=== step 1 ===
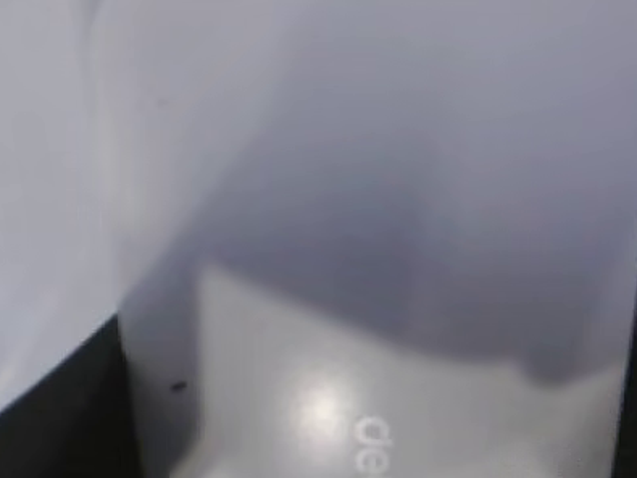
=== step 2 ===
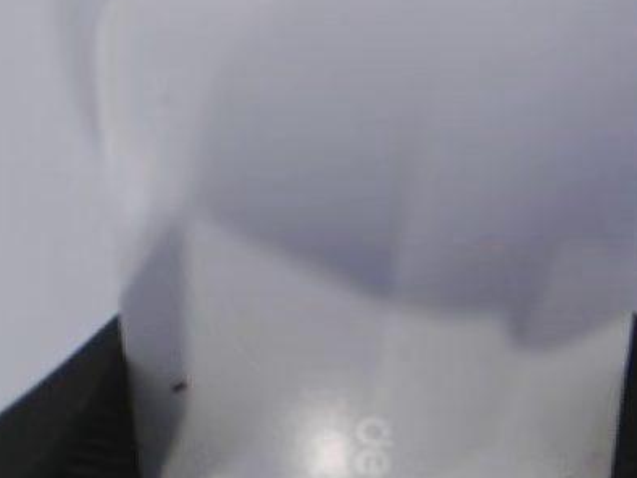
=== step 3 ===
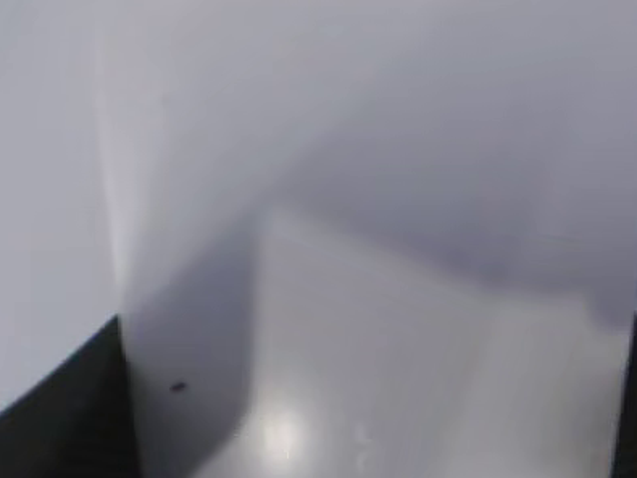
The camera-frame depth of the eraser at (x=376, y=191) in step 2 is 9.7 centimetres.
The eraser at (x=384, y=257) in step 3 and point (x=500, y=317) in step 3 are 1.6 centimetres apart.
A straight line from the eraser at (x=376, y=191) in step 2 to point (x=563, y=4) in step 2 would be 3.1 centimetres long.
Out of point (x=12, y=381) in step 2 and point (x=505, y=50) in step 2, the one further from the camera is point (x=12, y=381) in step 2.
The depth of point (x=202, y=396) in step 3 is 10.4 centimetres.
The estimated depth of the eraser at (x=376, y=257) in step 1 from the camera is 9.7 centimetres.
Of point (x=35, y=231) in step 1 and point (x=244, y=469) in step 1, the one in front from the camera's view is point (x=244, y=469) in step 1.
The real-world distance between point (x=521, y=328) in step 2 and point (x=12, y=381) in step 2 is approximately 8.6 centimetres.
